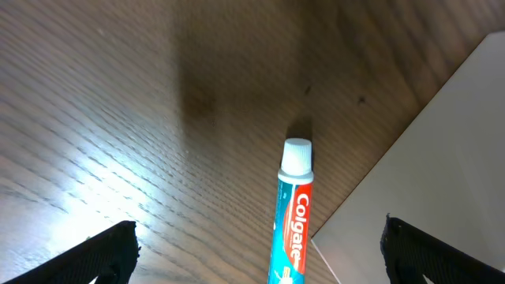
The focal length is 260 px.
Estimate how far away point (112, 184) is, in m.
0.149
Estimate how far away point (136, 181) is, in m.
0.151
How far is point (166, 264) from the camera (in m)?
0.168
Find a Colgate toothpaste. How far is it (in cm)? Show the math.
Location: (288, 244)
Opposite edges: (276, 210), (309, 213)
Size in the image = sqrt((309 - 276)^2 + (213 - 210)^2) = 33 px
True size: about 2.0 cm
Depth = focal length * true size / size in the image = 260 * 2.0 / 33 = 15.8 cm
